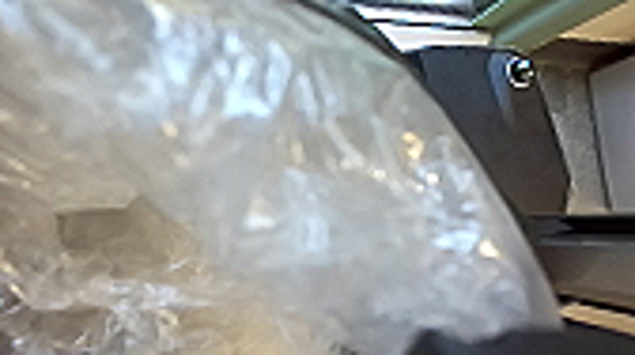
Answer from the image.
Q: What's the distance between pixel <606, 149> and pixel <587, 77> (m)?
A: ~0.224 m
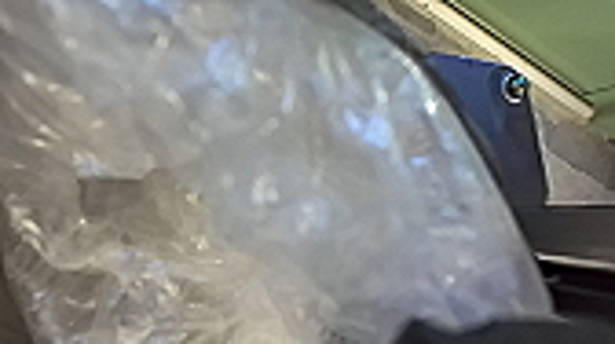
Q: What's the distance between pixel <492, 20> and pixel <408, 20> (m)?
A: ~0.297 m
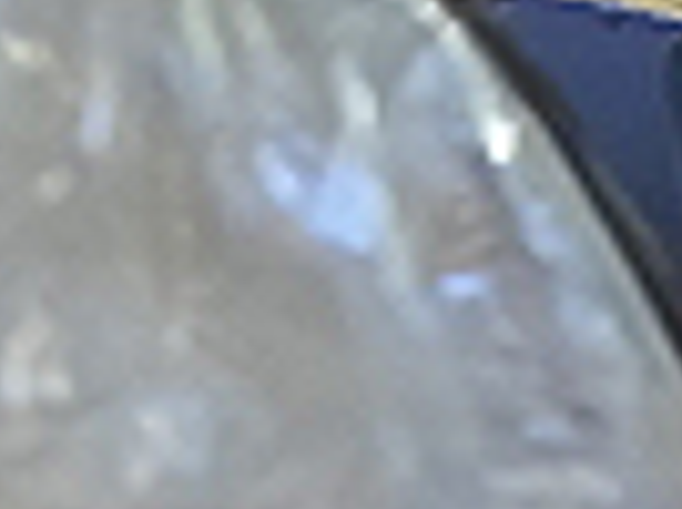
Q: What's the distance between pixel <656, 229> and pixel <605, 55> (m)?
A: ~0.115 m
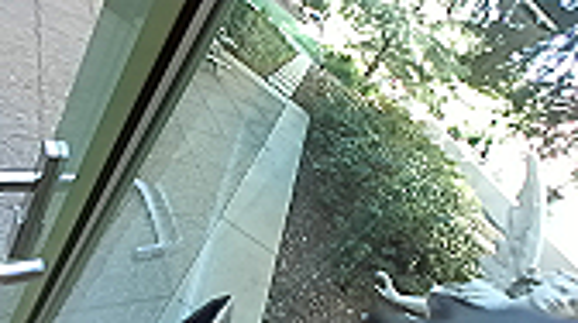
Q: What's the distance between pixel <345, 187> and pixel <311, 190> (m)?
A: ~0.058 m
